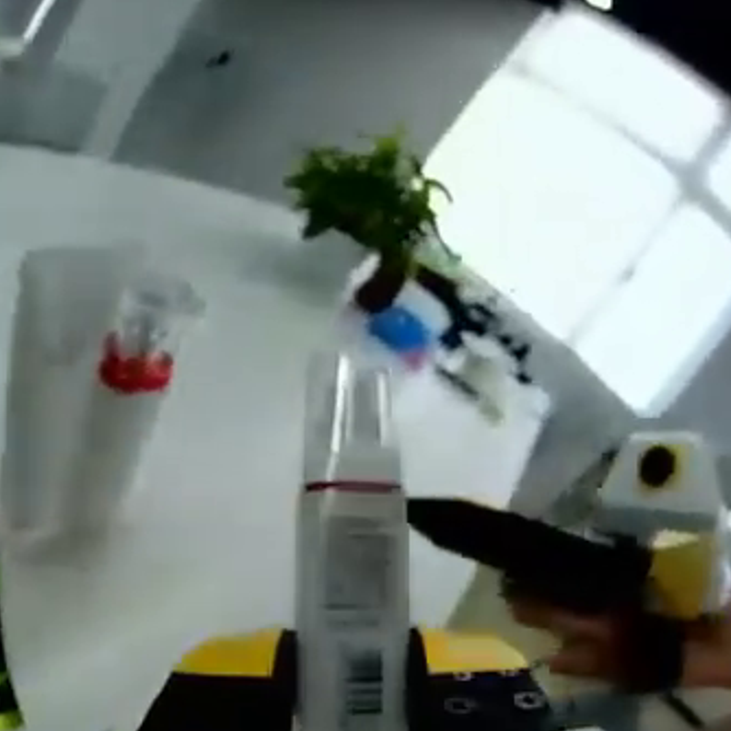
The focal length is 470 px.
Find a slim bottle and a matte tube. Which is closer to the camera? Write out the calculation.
Slim bottle: at (346, 550), depth ≈ 11.0 cm
Matte tube: at (42, 386), depth ≈ 16.8 cm
Comparison: 11.0 < 16.8
Closer: slim bottle
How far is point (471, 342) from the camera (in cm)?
107.8
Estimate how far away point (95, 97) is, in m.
1.281
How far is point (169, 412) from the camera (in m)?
0.406
